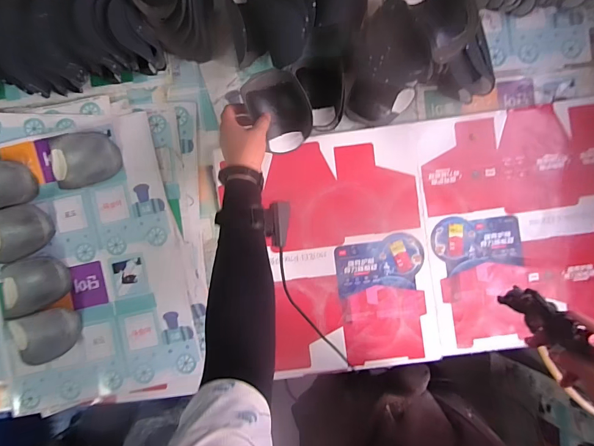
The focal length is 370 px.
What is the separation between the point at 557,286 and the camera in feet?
2.449

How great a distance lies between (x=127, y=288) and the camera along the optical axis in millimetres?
743

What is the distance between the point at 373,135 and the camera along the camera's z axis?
72.3cm

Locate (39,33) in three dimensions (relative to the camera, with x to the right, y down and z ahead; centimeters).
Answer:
(-45.4, -33.3, 64.2)

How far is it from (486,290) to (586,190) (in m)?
0.288

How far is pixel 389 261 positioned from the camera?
0.733 m

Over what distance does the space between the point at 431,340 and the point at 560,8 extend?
0.710 meters

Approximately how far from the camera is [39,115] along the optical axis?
72.7 centimetres

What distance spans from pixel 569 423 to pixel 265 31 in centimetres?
160.2

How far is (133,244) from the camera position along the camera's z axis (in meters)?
0.742

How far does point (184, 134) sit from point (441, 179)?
52.3 centimetres

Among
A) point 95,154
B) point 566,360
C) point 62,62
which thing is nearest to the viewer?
point 566,360

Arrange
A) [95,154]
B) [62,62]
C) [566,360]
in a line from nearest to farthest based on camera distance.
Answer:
[566,360]
[62,62]
[95,154]

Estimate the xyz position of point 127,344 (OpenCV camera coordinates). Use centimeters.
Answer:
(-34.2, 24.5, 73.9)

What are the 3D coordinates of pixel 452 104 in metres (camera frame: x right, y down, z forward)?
(0.310, -0.236, 0.730)

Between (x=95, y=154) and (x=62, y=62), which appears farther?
(x=95, y=154)

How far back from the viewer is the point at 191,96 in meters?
0.740

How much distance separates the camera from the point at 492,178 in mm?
734

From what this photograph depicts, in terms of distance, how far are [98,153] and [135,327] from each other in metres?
0.355

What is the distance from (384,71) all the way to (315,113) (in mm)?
142

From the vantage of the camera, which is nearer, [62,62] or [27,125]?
[62,62]

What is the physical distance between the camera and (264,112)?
1.992 ft

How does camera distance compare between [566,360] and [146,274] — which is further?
[146,274]
